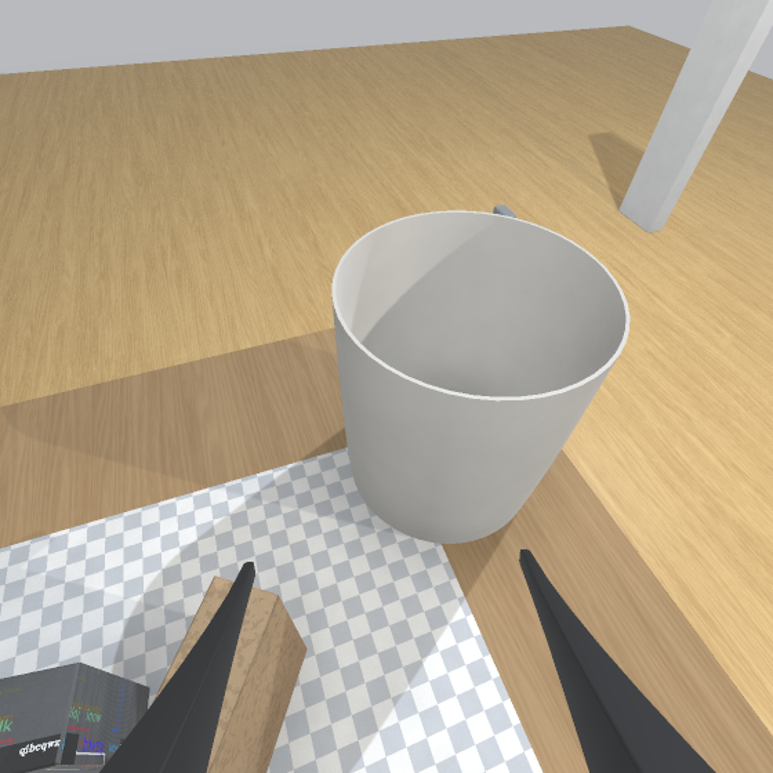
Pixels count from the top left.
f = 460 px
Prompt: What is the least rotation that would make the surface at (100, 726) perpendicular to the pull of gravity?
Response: About 90 deg

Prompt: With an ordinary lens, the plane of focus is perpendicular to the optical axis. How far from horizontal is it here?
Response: About 40 deg

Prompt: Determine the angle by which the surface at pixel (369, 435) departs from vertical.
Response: About 1 deg

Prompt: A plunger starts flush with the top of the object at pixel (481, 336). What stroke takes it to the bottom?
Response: About 5.8 in

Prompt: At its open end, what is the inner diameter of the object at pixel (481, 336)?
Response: About 5.2 in

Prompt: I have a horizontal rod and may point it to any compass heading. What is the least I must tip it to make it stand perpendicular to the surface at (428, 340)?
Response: About 2 deg

